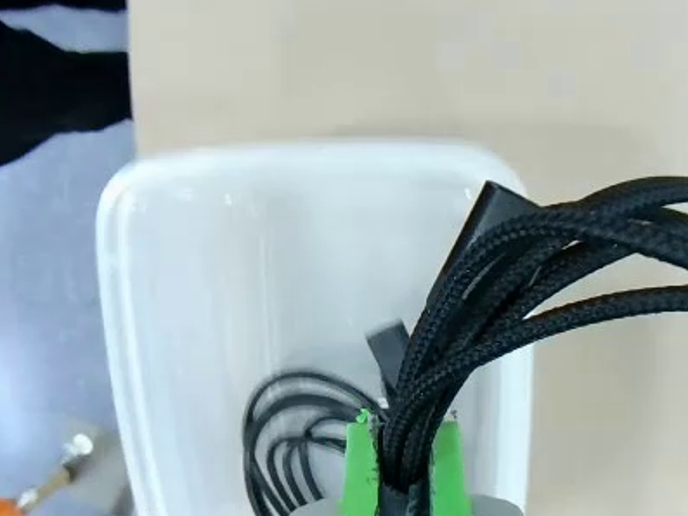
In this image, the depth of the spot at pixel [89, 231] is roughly one hundred forty-nine centimetres.
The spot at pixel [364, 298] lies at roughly thirty-nine centimetres from the camera.
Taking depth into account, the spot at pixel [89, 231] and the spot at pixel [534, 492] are one hundred thirty-six centimetres apart.
